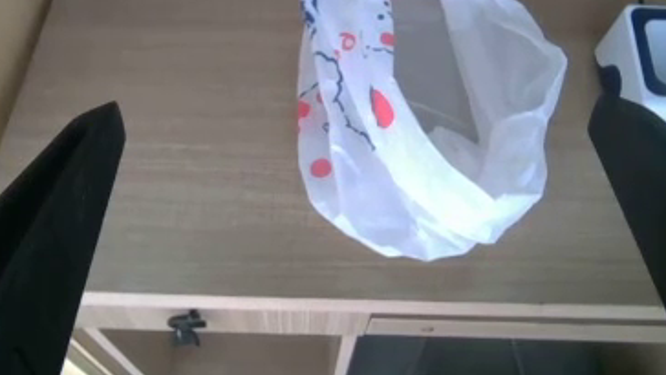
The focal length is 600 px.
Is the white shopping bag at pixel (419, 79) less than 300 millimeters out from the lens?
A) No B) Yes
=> A
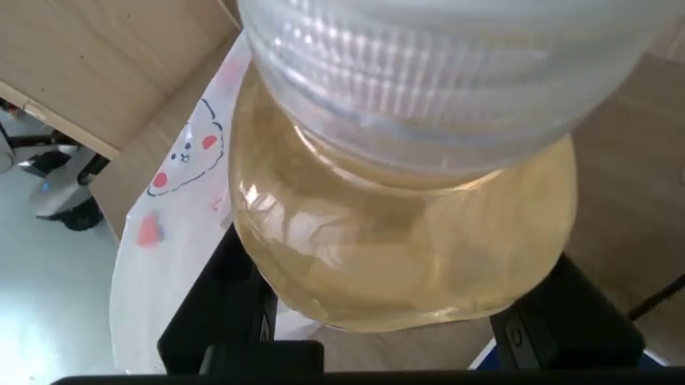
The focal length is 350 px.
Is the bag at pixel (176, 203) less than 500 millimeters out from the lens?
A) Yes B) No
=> A
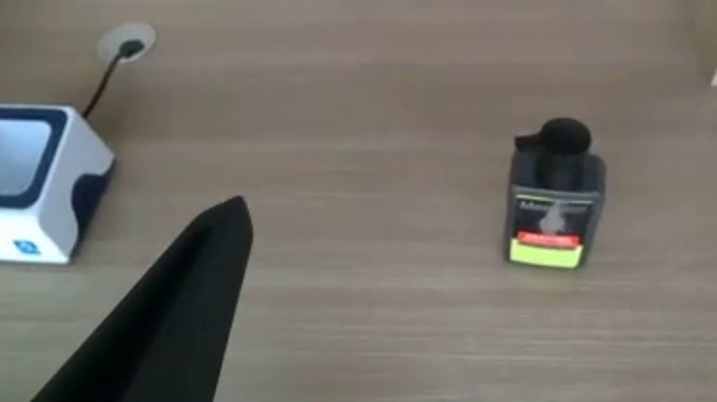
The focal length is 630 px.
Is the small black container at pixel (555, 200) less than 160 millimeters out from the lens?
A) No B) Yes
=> A
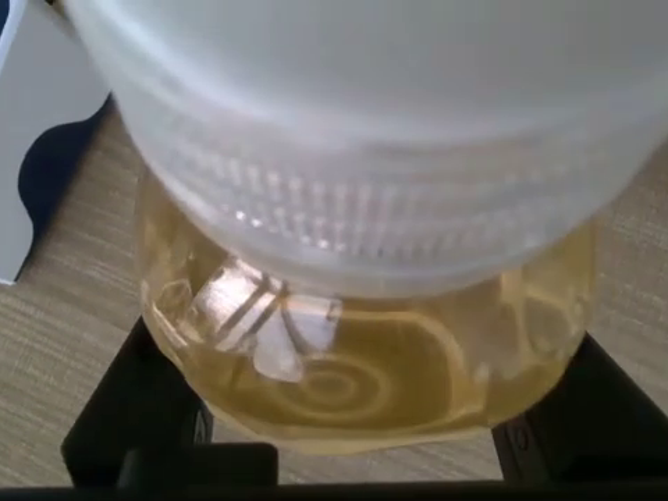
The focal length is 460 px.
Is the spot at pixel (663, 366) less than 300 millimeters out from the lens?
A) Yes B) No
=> A
